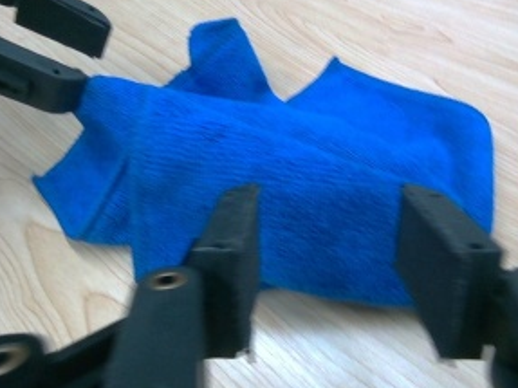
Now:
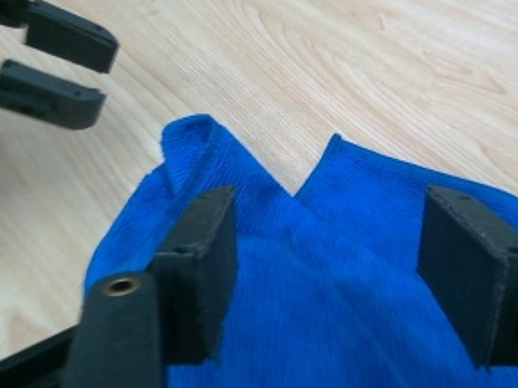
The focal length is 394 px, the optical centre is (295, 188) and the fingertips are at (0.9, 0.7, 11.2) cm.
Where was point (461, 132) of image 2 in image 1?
[416, 70]
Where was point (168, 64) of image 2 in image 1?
[155, 32]
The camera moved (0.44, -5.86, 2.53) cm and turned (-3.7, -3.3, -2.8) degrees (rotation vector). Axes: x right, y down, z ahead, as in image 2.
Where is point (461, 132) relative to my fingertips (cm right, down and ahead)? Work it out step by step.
Match in image 1: (416, 70)
Lens distortion: small
Corrected for the turn = (416, 70) rotated by (3.7, 3.3, 2.8) degrees = (451, 46)
Parallax in y = 46 − 132 = -86 px
Pixels from centre = 46 − 188 = -142 px
Depth = (focal length × move down − pixels from centre × move ahead) / parallax = (394 × (-5.86) − (-142) × 2.53) / (-86) = (-2308.84 − (-359.26)) / (-86) = -1949.58 / (-86) = 22.7 cm
Right of the camera = (x − centre x) × depth / focal length = (461 − 295) × 22.7 / 394 = 9.6 cm
Down from the camera = (y − centre y) × depth / focal length = (132 − 188) × 22.7 / 394 = -3.2 cm
Offset = (right, down, depth) − fingertips = (9.6, -3.2, 22.7) − (0.9, 0.7, 11.2) = (8.7, -3.9, 11.5) cm
Would closing now pinch that exact spot? no
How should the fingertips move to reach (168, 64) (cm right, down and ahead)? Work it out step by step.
Match in image 1: (155, 32)
Lens distortion: small
Corrected for the turn = (155, 32) rotated by (3.7, 3.3, 2.8) degrees = (185, -1)
Parallax in y = -1 − 64 = -65 px
Pixels from centre = -1 − 188 = -189 px
Depth = (focal length × move down − pixels from centre × move ahead) / parallax = (394 × (-5.86) − (-189) × 2.53) / (-65) = (-2308.84 − (-478.17)) / (-65) = -1830.67 / (-65) = 28.2 cm
Right of the camera = (x − centre x) × depth / focal length = (168 − 295) × 28.2 / 394 = -9.1 cm
Down from the camera = (y − centre y) × depth / focal length = (64 − 188) × 28.2 / 394 = -8.9 cm
Offset = (right, down, depth) − fingertips = (-9.1, -8.9, 28.2) − (0.9, 0.7, 11.2) = (-10.0, -9.6, 17.0) cm
Would closing now pinch that exact spot? no
